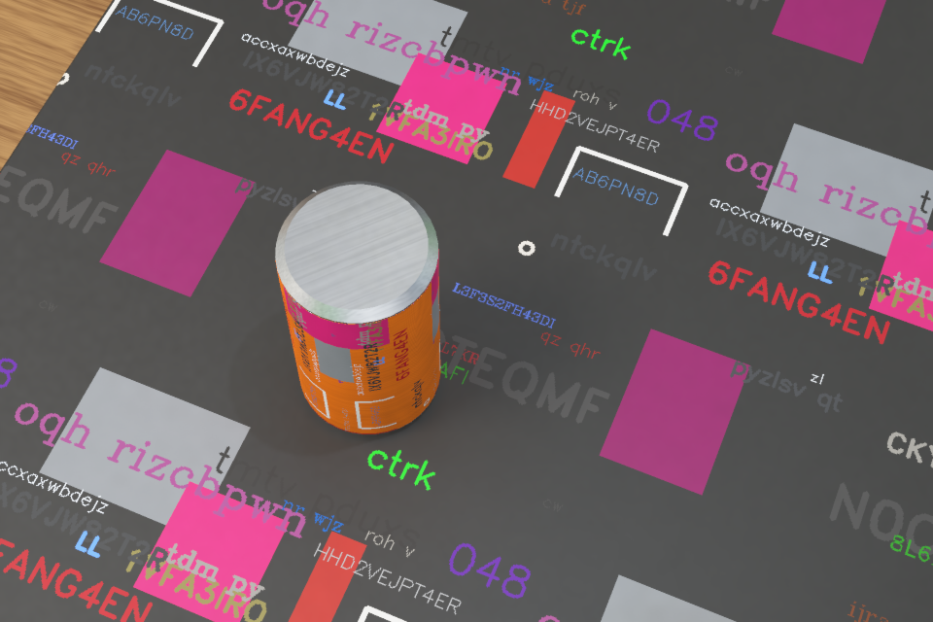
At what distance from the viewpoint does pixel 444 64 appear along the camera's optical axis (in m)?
0.823

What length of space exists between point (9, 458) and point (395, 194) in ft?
0.745

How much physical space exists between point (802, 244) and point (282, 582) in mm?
301

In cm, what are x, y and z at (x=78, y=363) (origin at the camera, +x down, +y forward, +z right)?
(2.5, 74.3, -18.3)

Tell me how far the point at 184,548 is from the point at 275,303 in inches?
5.03

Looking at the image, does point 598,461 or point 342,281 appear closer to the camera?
point 342,281

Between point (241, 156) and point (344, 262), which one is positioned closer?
point (344, 262)

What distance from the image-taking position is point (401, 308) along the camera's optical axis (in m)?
0.624

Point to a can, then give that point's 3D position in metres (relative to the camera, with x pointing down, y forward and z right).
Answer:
[362,304], at (-0.002, 0.621, -0.041)

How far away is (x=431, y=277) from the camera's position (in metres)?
0.631

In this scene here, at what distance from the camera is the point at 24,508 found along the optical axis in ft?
2.328

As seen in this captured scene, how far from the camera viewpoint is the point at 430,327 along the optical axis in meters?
0.664

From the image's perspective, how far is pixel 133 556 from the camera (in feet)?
2.296

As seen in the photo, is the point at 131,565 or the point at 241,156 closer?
the point at 131,565

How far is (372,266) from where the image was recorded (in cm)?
62.9

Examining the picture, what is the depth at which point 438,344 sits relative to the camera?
27.60 inches

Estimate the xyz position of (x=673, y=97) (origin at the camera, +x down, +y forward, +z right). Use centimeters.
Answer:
(-11.0, 81.5, 10.7)
